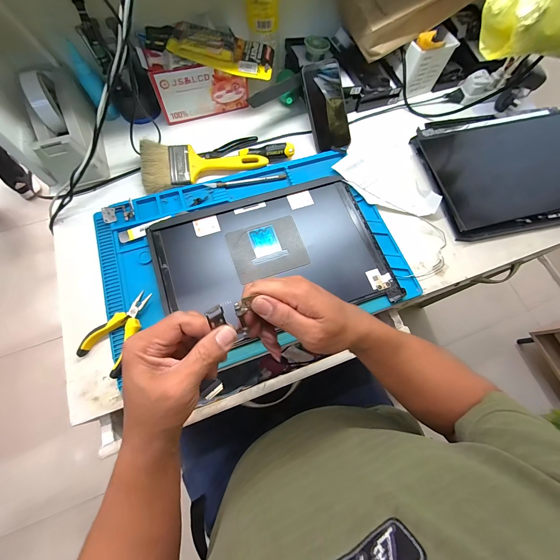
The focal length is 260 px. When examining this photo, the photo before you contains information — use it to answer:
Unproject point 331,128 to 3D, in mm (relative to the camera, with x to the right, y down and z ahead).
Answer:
(148, -438, 755)

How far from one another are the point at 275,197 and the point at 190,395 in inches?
13.93

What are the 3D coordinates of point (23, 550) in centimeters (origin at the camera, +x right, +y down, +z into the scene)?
(-91.8, 96.7, 93.6)

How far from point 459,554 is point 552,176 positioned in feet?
2.334

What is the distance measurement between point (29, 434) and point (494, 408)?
155.1 centimetres

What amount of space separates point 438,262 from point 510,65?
1.675 ft

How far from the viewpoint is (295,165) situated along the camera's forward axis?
1.651 feet

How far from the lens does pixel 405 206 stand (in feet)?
1.655

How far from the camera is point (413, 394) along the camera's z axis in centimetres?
33.2

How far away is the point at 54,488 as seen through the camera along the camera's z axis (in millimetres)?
1009

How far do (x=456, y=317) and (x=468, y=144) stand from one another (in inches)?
36.15

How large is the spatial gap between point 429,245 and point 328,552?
0.446 metres

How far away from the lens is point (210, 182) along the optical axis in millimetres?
475

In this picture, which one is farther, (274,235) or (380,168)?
(380,168)

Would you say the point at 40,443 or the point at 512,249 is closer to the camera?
the point at 512,249

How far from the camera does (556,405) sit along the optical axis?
1.044m

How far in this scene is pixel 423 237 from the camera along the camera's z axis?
47.8cm

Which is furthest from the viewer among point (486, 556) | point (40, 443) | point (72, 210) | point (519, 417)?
point (40, 443)

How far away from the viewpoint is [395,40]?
1.636 ft

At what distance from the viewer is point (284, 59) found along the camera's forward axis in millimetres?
594

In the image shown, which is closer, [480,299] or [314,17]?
[314,17]

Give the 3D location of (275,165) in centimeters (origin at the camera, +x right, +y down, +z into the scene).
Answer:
(-0.9, -22.0, 50.1)

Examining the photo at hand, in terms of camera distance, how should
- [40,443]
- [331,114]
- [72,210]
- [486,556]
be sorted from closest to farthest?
[486,556]
[72,210]
[331,114]
[40,443]
